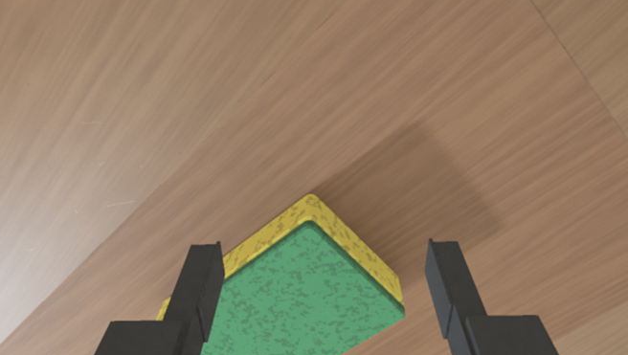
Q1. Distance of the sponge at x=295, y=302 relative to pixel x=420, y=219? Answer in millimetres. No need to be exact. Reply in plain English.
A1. Best guess: 72 mm.

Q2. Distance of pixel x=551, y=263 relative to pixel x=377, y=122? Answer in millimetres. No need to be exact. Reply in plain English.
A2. Best guess: 124 mm.

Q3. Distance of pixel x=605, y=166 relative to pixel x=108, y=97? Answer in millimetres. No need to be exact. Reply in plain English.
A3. Best guess: 224 mm.

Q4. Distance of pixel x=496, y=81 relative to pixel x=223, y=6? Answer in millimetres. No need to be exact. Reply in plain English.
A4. Best guess: 115 mm.

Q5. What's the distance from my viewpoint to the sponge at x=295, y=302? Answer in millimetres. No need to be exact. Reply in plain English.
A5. That's 215 mm.

